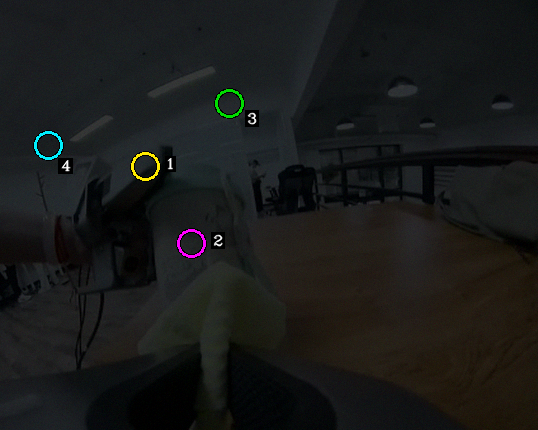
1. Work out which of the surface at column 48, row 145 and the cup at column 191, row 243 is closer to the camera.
The cup at column 191, row 243.
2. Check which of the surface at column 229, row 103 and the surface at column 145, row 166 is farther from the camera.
The surface at column 229, row 103.
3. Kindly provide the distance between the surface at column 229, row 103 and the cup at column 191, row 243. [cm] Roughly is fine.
429 cm.
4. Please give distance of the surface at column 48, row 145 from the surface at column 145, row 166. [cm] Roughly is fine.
541 cm.
